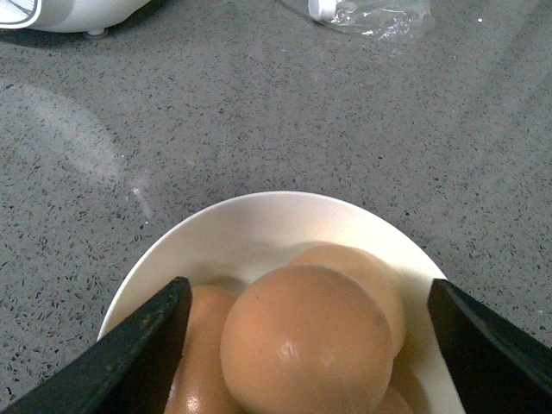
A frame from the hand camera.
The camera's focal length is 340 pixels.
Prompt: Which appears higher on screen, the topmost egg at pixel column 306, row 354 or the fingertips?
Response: The fingertips

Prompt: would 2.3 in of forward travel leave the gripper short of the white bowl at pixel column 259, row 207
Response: No

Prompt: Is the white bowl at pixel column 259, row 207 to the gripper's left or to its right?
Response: Left

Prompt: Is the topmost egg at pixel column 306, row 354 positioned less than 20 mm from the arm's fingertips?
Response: No

